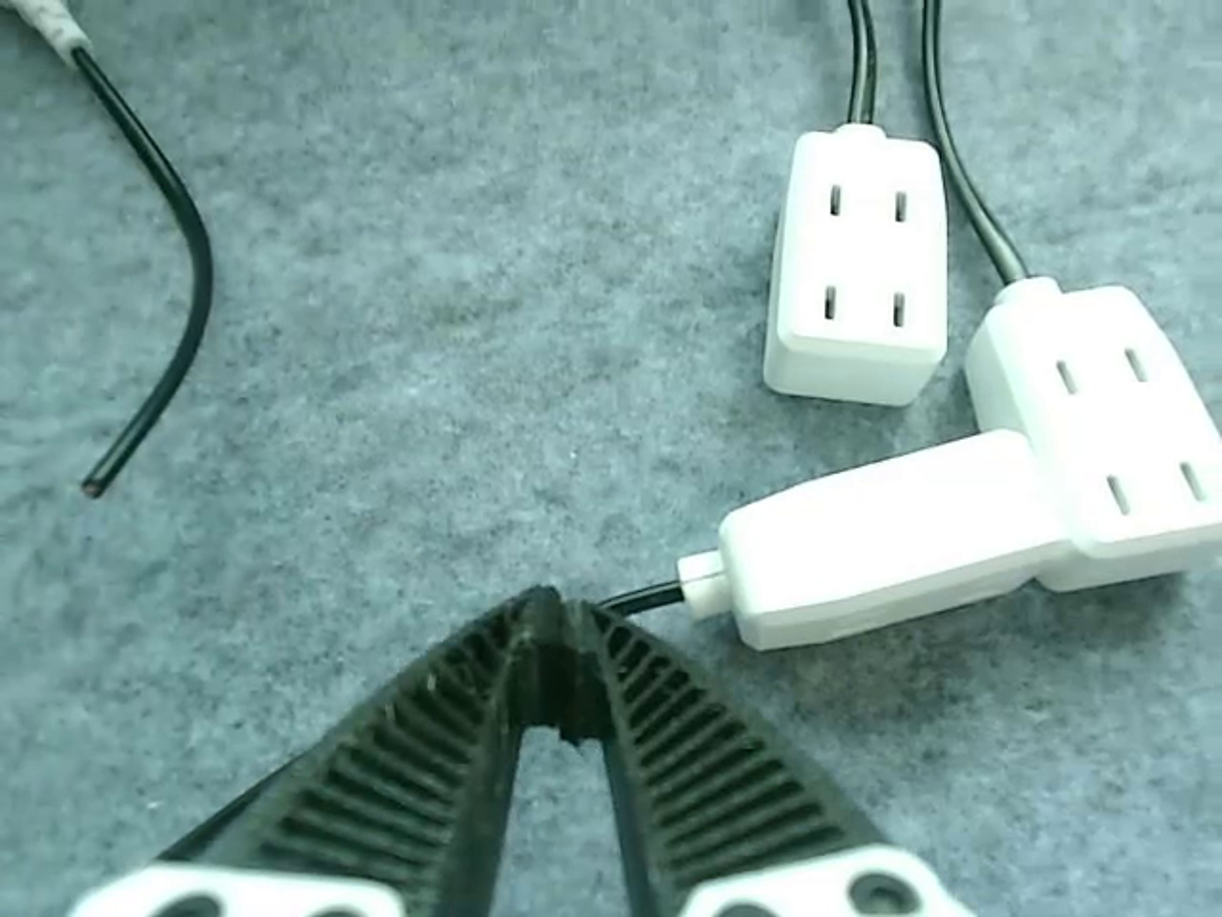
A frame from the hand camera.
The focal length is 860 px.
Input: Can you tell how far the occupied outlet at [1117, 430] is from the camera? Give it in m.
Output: 0.137 m
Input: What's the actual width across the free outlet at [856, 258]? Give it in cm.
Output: 3.0 cm
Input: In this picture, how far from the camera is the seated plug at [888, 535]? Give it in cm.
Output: 12.9 cm
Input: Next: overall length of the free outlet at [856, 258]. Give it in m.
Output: 0.054 m
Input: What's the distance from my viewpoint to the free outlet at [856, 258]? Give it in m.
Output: 0.154 m
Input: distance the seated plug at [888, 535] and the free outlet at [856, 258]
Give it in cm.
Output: 5.4 cm
